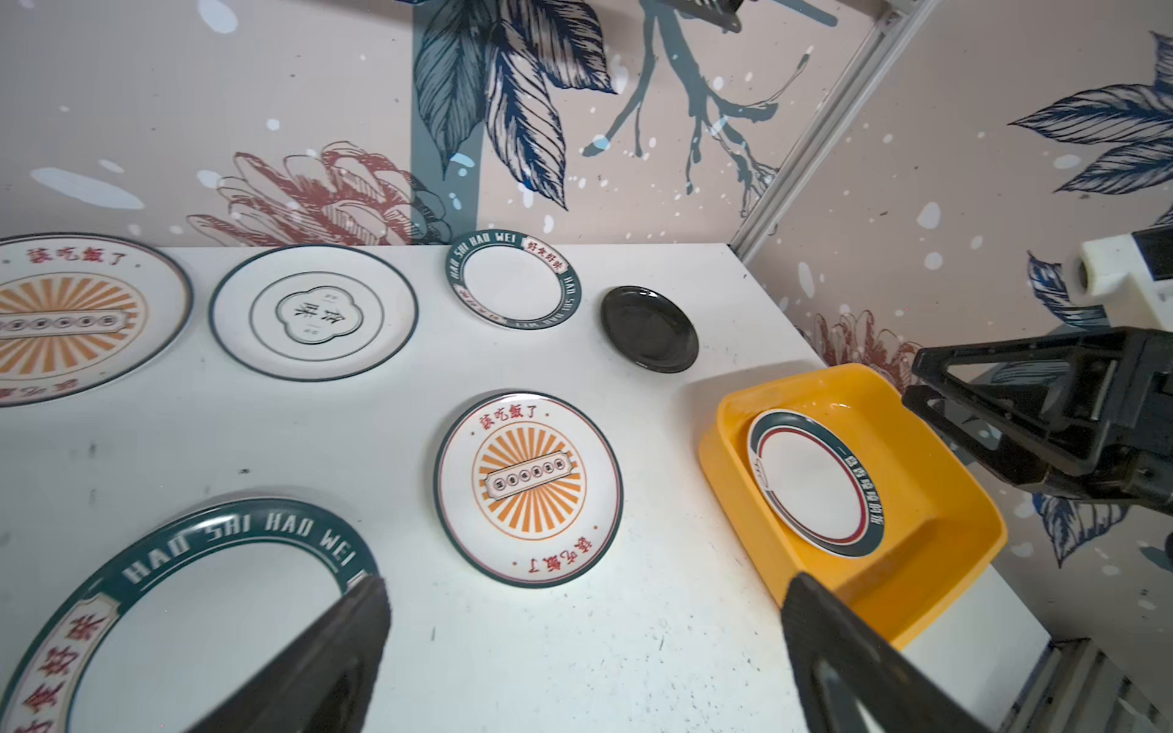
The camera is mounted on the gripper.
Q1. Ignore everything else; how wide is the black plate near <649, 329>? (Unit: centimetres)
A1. 14.8 cm

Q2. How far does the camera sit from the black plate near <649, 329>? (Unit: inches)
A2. 23.4 in

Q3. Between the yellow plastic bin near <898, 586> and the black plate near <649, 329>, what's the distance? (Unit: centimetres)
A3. 39.4 cm

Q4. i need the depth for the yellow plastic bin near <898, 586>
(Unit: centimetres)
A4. 44.5 cm

